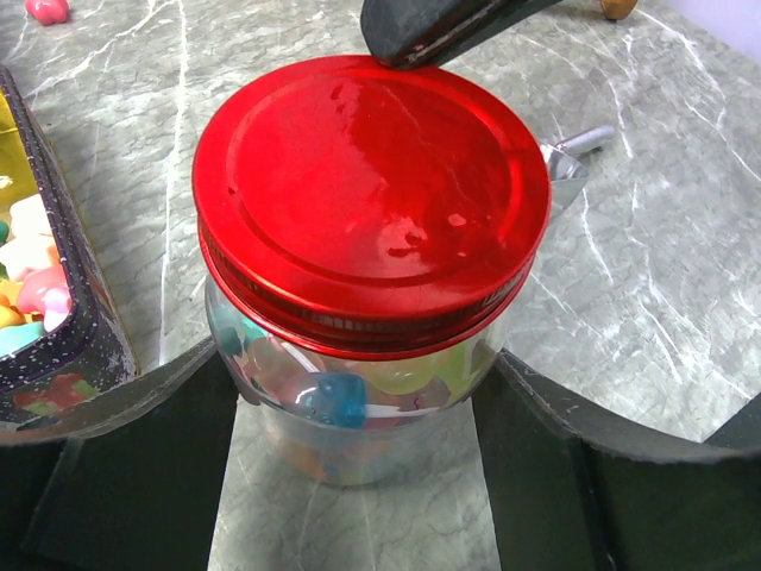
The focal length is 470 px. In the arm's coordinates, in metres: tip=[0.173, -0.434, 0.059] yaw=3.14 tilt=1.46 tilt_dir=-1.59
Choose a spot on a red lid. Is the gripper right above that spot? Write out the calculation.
Red lid: at (373, 196)
Going straight down, the gripper lands at: (360, 343)
Offset right in the image ≈ -0.006 m (measured in the arm's xy plane; from this camera angle, the point appears right of the landing spot)
Offset up in the image ≈ -0.012 m (measured in the arm's xy plane; from this camera angle, the point appears above the landing spot)
Image right, in the arm's axes = (cos(yaw), sin(yaw)) = (cos(3.14), sin(3.14)) = (-1.000, 0.002)
Image up, in the arm's axes = (-sin(yaw), cos(yaw)) = (-0.002, -1.000)
Move = offset right · image right + offset up · image up = -0.006 · (-1.000, 0.002) + (-0.012) · (-0.002, -1.000) = (0.006, 0.012) m
Goal = tip + move = (0.173, -0.434) + (0.006, 0.012) = (0.179, -0.422) m
Distance to move = √(0.006² + 0.012²) = 0.013 m
Lined up (within 0.02 m)? 0.013 < 0.02, so yes
